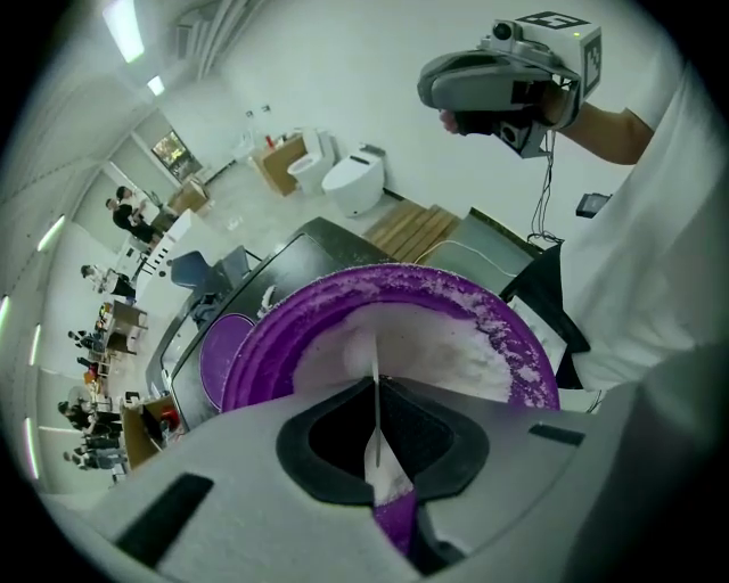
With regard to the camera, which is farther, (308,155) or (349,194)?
(308,155)

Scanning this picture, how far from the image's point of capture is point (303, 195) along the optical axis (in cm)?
212.7

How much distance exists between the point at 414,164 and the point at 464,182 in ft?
1.626

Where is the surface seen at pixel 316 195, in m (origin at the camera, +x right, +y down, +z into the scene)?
(-0.725, -1.307, 2.076)

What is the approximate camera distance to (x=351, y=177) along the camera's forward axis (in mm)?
1436

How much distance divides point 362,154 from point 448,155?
0.889 meters

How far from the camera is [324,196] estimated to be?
204.3cm

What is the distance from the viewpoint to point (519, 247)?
1.124 meters

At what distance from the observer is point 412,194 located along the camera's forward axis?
5.337ft

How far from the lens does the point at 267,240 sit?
1.904 meters

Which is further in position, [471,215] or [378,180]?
[378,180]

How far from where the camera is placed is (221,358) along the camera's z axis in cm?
22.9

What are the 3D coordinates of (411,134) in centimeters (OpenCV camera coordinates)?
(34.4, -130.7, 110.7)

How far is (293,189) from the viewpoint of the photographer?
2.196 metres

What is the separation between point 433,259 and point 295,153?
7.424 feet

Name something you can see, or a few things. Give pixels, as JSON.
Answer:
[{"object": "scoop", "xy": [378, 424]}]

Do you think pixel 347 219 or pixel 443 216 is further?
pixel 347 219

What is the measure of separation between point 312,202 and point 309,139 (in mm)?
810
